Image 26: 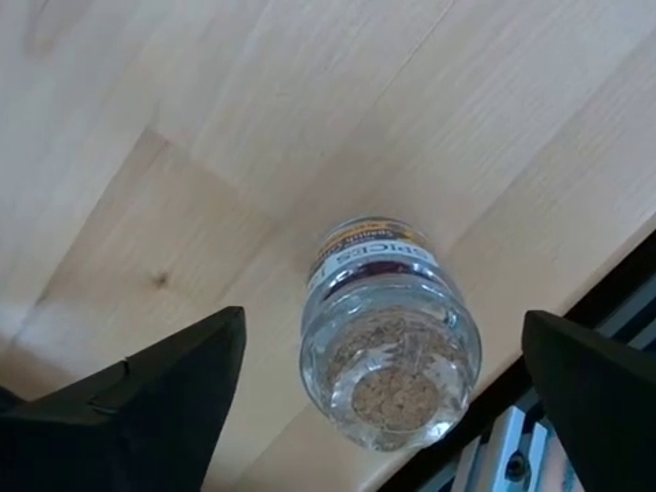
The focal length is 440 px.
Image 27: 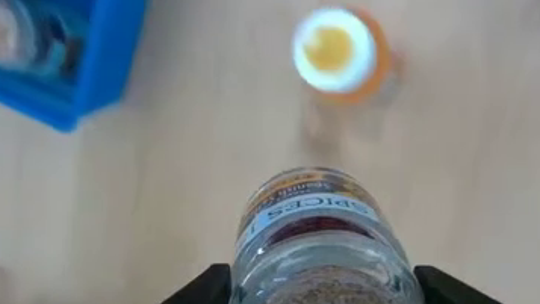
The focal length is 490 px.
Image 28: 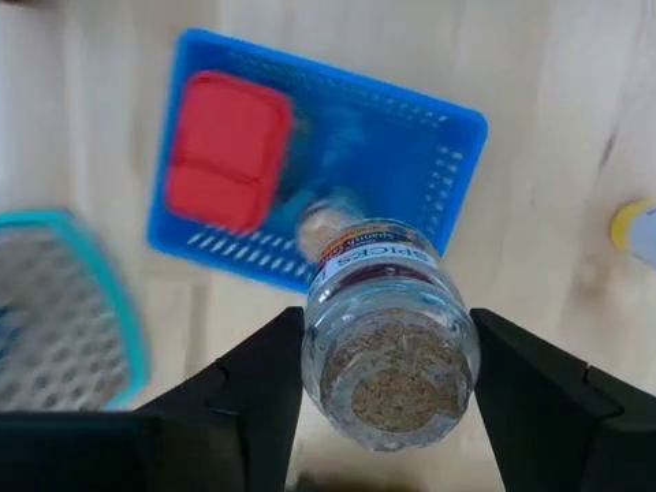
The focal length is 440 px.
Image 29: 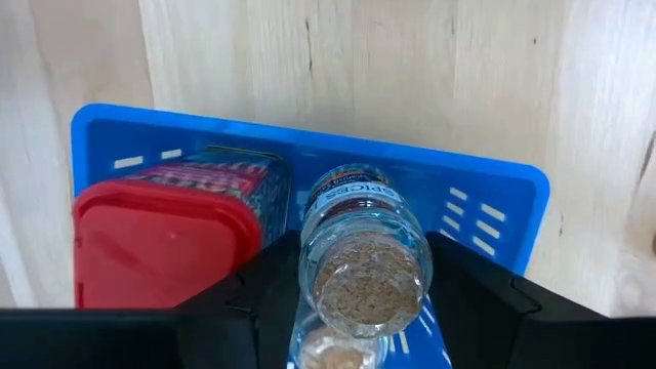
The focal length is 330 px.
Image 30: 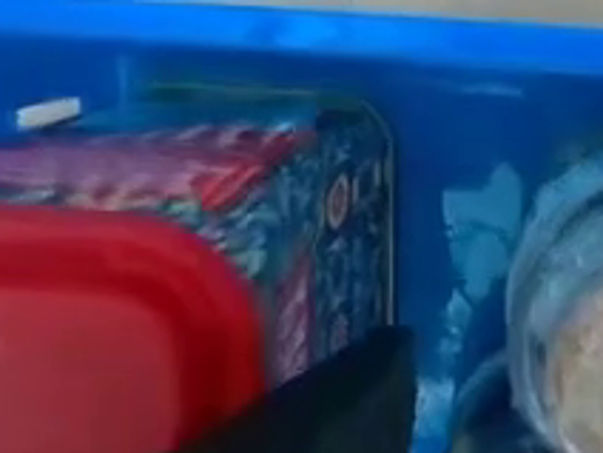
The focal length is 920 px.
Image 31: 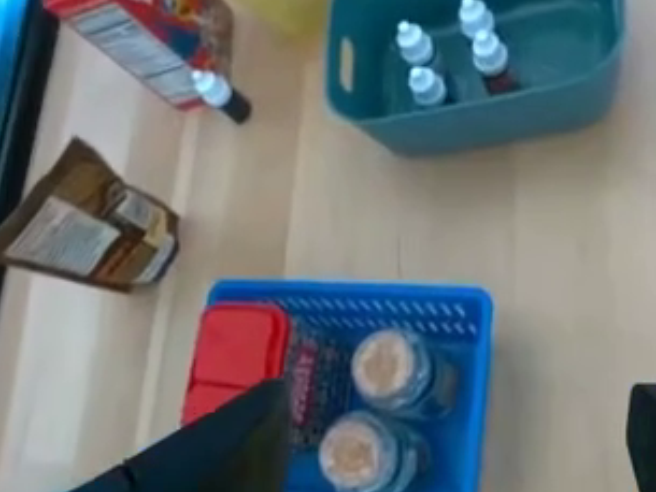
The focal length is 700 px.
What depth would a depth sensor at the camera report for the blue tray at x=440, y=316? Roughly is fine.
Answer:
Depth: 329 mm.
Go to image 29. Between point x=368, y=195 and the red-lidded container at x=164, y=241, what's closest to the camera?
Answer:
Looks like the red-lidded container at x=164, y=241.
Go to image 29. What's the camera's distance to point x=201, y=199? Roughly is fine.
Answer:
Close to 83 mm.
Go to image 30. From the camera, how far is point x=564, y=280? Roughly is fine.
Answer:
The camera is 102 mm from point x=564, y=280.
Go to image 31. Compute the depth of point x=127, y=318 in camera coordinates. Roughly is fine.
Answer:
Around 471 mm.
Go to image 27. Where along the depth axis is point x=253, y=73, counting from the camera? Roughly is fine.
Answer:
Around 280 mm.
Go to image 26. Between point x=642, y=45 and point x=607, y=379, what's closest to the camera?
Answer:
I'd say point x=607, y=379.
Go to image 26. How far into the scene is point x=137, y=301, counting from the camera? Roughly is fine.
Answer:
That's 146 mm.
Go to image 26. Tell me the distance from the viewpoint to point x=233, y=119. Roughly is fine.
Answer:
Depth: 127 mm.
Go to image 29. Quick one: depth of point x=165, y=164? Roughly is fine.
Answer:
Estimated at 104 mm.
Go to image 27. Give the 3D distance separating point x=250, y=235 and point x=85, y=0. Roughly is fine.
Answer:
Close to 254 mm.
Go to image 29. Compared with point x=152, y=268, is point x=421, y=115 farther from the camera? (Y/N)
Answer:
Y
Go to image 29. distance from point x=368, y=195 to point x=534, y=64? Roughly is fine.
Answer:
Best guess: 112 mm.
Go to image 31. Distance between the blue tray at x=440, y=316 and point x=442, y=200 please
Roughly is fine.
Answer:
~89 mm
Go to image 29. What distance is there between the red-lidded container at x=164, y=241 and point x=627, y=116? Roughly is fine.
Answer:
Best guess: 203 mm.
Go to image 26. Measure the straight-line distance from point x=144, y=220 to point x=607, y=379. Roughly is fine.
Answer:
It comes to 126 mm.
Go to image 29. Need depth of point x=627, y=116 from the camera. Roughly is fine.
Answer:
It's 157 mm away.
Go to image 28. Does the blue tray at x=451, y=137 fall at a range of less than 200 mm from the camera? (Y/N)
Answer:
N
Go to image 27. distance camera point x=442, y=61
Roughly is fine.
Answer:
About 248 mm from the camera.
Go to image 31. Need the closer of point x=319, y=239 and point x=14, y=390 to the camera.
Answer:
Point x=319, y=239 is in front.
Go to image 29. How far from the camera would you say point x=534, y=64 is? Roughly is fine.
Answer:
I'd say 151 mm.
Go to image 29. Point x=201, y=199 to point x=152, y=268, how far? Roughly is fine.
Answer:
Best guess: 21 mm.
